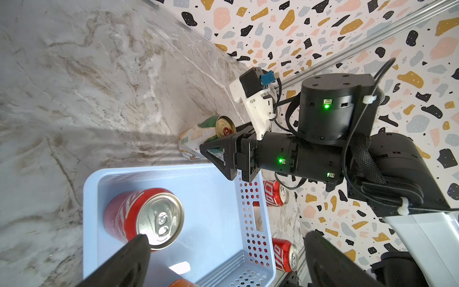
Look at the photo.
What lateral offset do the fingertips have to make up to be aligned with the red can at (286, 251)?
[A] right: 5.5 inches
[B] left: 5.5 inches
A
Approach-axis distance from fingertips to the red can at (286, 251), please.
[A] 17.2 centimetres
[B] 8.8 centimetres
A
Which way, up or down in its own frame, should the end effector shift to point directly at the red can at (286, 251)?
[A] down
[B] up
A
